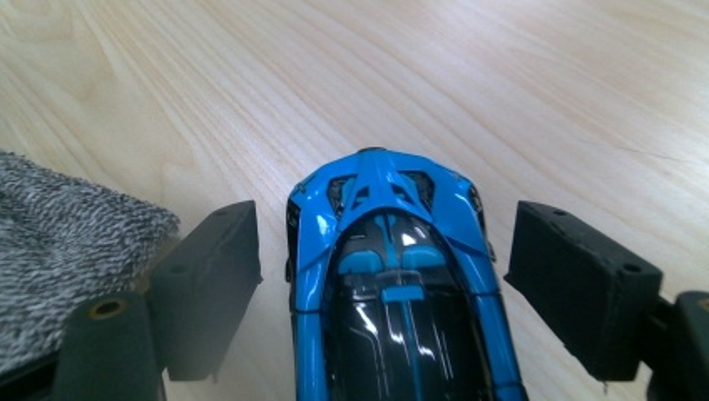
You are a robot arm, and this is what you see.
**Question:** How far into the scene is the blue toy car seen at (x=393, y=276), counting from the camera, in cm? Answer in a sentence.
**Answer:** In camera coordinates, the blue toy car seen at (x=393, y=276) has a depth of 10.5 cm.

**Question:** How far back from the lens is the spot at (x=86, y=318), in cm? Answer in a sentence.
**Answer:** Along the camera's viewing axis, the spot at (x=86, y=318) is 5.9 cm out.

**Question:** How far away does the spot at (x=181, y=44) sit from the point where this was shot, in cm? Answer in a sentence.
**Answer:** The depth of the spot at (x=181, y=44) is 19.4 cm.

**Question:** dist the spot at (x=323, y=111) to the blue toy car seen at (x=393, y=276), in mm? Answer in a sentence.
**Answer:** The distance of the spot at (x=323, y=111) from the blue toy car seen at (x=393, y=276) is about 96 mm.

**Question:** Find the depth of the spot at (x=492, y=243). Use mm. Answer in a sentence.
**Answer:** The range from the camera to the spot at (x=492, y=243) is 140 mm.

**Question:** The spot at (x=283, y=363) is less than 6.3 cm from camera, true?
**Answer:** Nope

